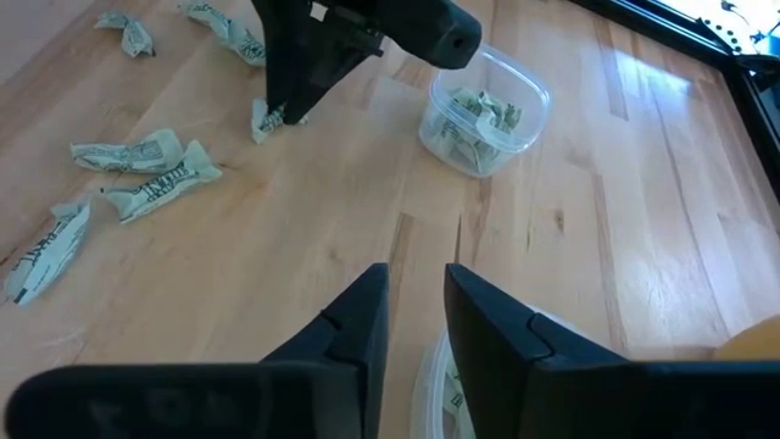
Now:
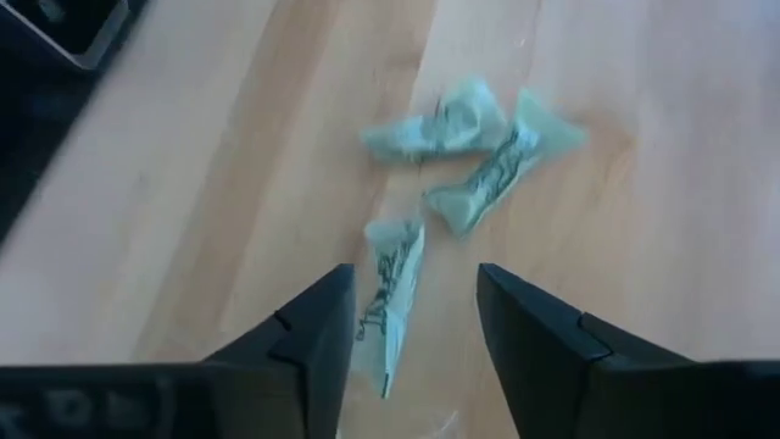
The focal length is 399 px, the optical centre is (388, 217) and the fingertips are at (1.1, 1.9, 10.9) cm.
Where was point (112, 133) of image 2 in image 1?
out of view
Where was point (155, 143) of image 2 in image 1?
out of view
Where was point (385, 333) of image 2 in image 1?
[34, 266]
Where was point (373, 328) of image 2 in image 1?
[26, 262]
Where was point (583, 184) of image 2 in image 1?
[222, 203]
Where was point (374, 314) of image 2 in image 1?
[30, 253]
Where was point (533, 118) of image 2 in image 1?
[195, 158]
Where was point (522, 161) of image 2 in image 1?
[180, 181]
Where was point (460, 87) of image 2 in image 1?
[160, 134]
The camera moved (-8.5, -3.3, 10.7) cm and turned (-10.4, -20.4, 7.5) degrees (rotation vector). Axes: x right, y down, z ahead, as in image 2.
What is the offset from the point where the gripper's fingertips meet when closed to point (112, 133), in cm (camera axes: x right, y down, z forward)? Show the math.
Match in image 1: out of view, so can't triangulate
Estimated depth ≈ 16.9 cm
Right of the camera = (x - centre x) × depth / focal length = (112 - 388) × 16.9 / 399 = -11.7 cm
Down from the camera = (y - centre y) × depth / focal length = (133 - 217) × 16.9 / 399 = -3.6 cm
From the fingertips = (right, down, depth) - fingertips = (-11.7, -3.6, 16.9) - (1.1, 1.9, 10.9) = (-12.8, -5.5, 6.0) cm
Between the fingers? no
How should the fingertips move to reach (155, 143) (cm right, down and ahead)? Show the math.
Match in image 1: out of view, so can't triangulate
Estimated depth ≈ 16.6 cm
Right of the camera = (x - centre x) × depth / focal length = (155 - 388) × 16.6 / 399 = -9.7 cm
Down from the camera = (y - centre y) × depth / focal length = (143 - 217) × 16.6 / 399 = -3.1 cm
From the fingertips = (right, down, depth) - fingertips = (-9.7, -3.1, 16.6) - (1.1, 1.9, 10.9) = (-10.8, -5.0, 5.7) cm
Between the fingers? no
